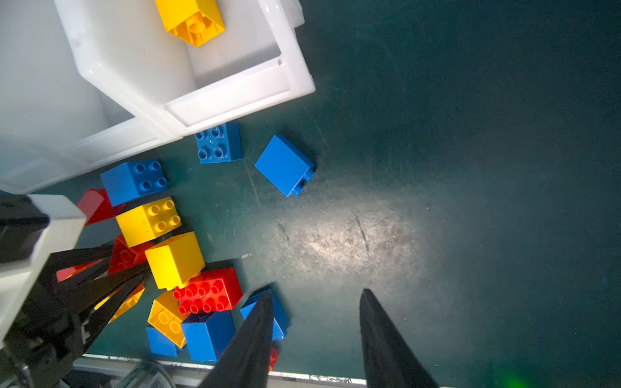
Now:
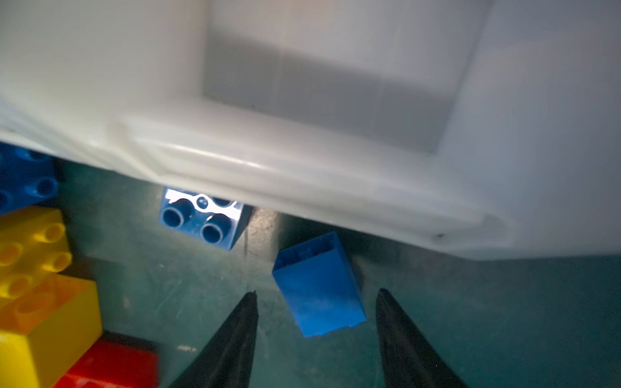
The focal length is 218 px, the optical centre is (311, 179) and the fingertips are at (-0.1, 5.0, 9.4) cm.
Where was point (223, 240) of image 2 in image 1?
[225, 155]
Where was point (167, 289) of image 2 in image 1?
[224, 218]
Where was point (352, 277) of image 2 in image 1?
[295, 150]
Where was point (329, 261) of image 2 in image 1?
[276, 144]
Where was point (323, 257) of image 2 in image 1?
[271, 143]
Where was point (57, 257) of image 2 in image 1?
[174, 217]
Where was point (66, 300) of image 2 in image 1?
[181, 237]
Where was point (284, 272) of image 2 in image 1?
[259, 162]
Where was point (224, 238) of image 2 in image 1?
[225, 153]
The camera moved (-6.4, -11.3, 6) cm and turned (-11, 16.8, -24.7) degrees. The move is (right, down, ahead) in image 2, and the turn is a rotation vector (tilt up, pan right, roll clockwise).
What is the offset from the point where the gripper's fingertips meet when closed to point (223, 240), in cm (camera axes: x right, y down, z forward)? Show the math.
In image 1: (225, 155)
Lens distortion: small
Without the rotation = (225, 155) rotated by (11, -16.8, 24.7) degrees = (166, 45)
Disparity in y = 45 − 240 = -195 px
Pixels from centre = 45 − 179 = -134 px
Depth = (focal length × move down − pixels from centre × move ahead) ÷ disparity = (218 × (-11.3) − (-134) × 6) ÷ (-195) = (-2463.4 − (-804)) ÷ (-195) = -1659.4 ÷ (-195) = 8.5 cm
Right of the camera ≈ -3.4 cm
Down from the camera ≈ 2.2 cm
Offset = (right, down, depth) − fingertips = (-3.4, 2.2, 8.5) − (-0.1, 5.0, 9.4) = (-3.3, -2.8, -0.9) cm
Between the fingers? no
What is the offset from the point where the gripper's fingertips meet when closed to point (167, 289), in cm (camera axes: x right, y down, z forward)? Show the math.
In image 1: (224, 218)
Lens distortion: small
Without the rotation = (224, 218) rotated by (11, -16.8, 24.7) degrees = (138, 117)
Disparity in y = 117 − 289 = -172 px
Pixels from centre = 117 − 179 = -62 px
Depth = (focal length × move down − pixels from centre × move ahead) ÷ disparity = (218 × (-11.3) − (-62) × 6) ÷ (-172) = (-2463.4 − (-372)) ÷ (-172) = -2091.4 ÷ (-172) = 12.2 cm
Right of the camera ≈ -8.1 cm
Down from the camera ≈ 5.8 cm
Offset = (right, down, depth) − fingertips = (-8.1, 5.8, 12.2) − (-0.1, 5.0, 9.4) = (-8.0, 0.8, 2.8) cm
Between the fingers? no
